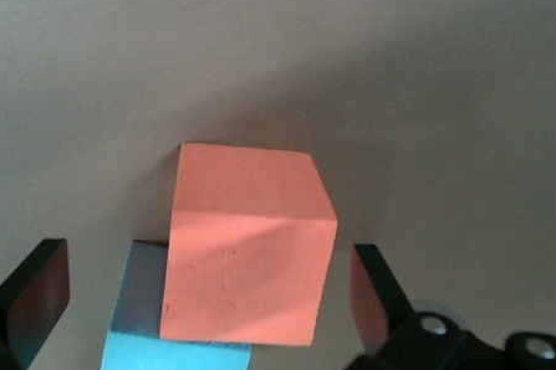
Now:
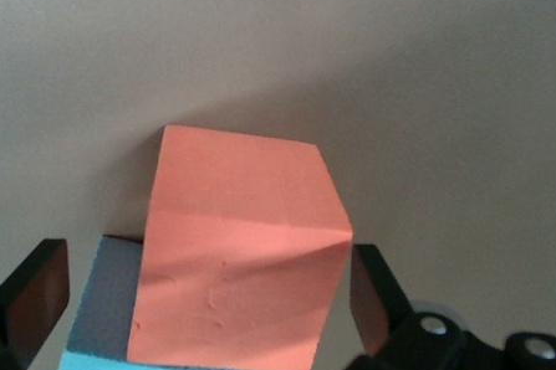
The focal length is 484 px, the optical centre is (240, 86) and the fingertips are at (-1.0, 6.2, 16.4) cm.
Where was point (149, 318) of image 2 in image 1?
[177, 301]
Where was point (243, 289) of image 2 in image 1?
[252, 273]
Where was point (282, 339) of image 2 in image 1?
[286, 315]
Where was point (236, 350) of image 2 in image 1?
[249, 326]
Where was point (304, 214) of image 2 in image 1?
[298, 208]
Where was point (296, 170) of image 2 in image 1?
[292, 174]
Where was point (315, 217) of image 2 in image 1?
[307, 211]
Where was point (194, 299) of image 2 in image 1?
[213, 283]
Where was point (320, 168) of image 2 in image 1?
[312, 172]
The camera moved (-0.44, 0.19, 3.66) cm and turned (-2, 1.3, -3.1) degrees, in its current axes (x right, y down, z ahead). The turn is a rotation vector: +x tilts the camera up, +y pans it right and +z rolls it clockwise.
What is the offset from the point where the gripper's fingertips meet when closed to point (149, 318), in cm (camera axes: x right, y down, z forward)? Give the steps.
Match in image 1: (177, 301)
Lens distortion: small
With the camera's turn undone = (177, 301) rotated by (2, -1.3, 3.1) degrees = (156, 278)
Parallax in y = 278 - 318 = -40 px
Pixels from centre = 278 - 86 = 192 px
Depth = (focal length × move down - pixels from centre × move ahead) / parallax = (484 × 0.19 - 192 × 3.66) / (-40) = (91.96 - 702.72) / (-40) = -610.76 / (-40) = 15.3 cm
Right of the camera = (x - centre x) × depth / focal length = (149 - 240) × 15.3 / 484 = -2.9 cm
Down from the camera = (y - centre y) × depth / focal length = (318 - 86) × 15.3 / 484 = 7.3 cm
From the fingertips = (right, down, depth) - fingertips = (-2.9, 7.3, 15.3) - (-1.0, 6.2, 16.4) = (-1.9, 1.1, -1.1) cm
Between the fingers? maybe
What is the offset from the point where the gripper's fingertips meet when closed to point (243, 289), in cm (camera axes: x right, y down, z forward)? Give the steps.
Match in image 1: (252, 273)
Lens distortion: small
With the camera's turn undone = (252, 273) rotated by (2, -1.3, 3.1) degrees = (231, 254)
Parallax in y = 254 - 289 = -35 px
Pixels from centre = 254 - 86 = 168 px
Depth = (focal length × move down - pixels from centre × move ahead) / parallax = (484 × 0.19 - 168 × 3.66) / (-35) = (91.96 - 614.88) / (-35) = -522.92 / (-35) = 14.9 cm
Right of the camera = (x - centre x) × depth / focal length = (243 - 240) × 14.9 / 484 = 0.1 cm
Down from the camera = (y - centre y) × depth / focal length = (289 - 86) × 14.9 / 484 = 6.2 cm
From the fingertips = (right, down, depth) - fingertips = (0.1, 6.2, 14.9) - (-1.0, 6.2, 16.4) = (1.1, 0.0, -1.5) cm
Between the fingers? yes
